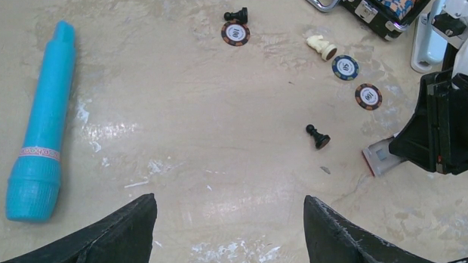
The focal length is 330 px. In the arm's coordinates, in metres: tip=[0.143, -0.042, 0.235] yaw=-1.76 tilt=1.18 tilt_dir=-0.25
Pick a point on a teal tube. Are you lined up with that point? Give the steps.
Teal tube: pixel (34, 179)
Where the gripper would land, going straight down: (207, 236)
Offset right in the image ~ -0.169 m
Offset up in the image ~ 0.047 m
Image right, in the arm's axes = (cos(yaw), sin(yaw)) = (cos(-1.76), sin(-1.76)) = (-0.188, -0.982)
Image up, in the arm's axes = (-sin(yaw), cos(yaw)) = (0.982, -0.188)
Move = offset right * image right + offset up * image up = -0.169 * (-0.188, -0.982) + 0.047 * (0.982, -0.188) = (0.078, 0.157) m
Target = tip + move = (0.143, -0.042) + (0.078, 0.157) = (0.221, 0.115) m
Length of the move = sqrt(0.078**2 + 0.157**2) = 0.175 m
Lined up (within 0.02 m)? 0.175 >= 0.02, so no
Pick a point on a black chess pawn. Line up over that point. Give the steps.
Black chess pawn: pixel (321, 138)
Where the gripper would land, going straight down: (207, 236)
Offset right in the image ~ 0.135 m
Offset up in the image ~ 0.117 m
Image right, in the arm's axes = (cos(yaw), sin(yaw)) = (cos(-1.76), sin(-1.76)) = (-0.188, -0.982)
Image up, in the arm's axes = (-sin(yaw), cos(yaw)) = (0.982, -0.188)
Move = offset right * image right + offset up * image up = 0.135 * (-0.188, -0.982) + 0.117 * (0.982, -0.188) = (0.090, -0.155) m
Target = tip + move = (0.143, -0.042) + (0.090, -0.155) = (0.233, -0.197) m
Length of the move = sqrt(0.090**2 + (-0.155)**2) = 0.179 m
Lined up already (within 0.02 m)? 0.179 >= 0.02, so no
